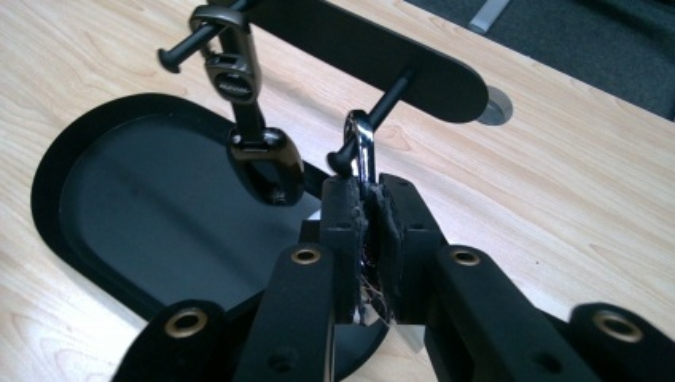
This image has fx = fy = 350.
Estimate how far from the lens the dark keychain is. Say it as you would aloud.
seventeen centimetres

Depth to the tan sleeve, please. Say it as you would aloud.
not in view

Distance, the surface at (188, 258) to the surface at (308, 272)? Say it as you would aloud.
twenty-three centimetres

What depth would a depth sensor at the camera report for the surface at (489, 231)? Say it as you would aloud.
twenty-nine centimetres

